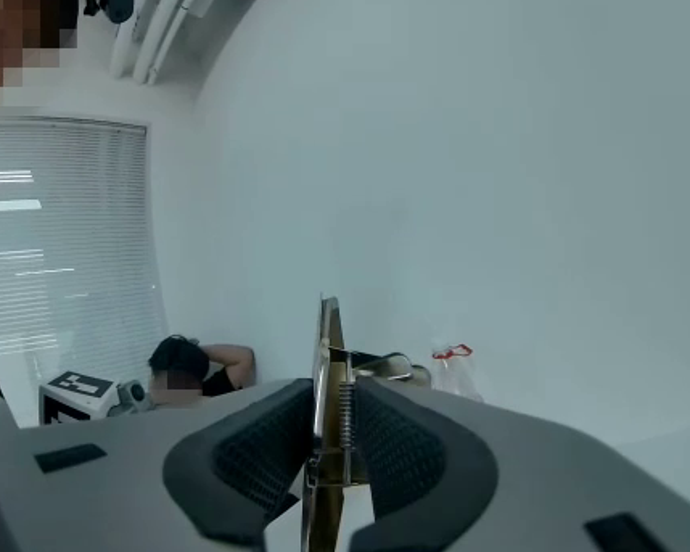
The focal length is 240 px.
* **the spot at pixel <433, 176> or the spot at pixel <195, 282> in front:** spot at pixel <433, 176>
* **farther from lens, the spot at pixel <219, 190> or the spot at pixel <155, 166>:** spot at pixel <155, 166>
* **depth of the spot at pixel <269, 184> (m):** 0.685
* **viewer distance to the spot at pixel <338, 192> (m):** 0.538
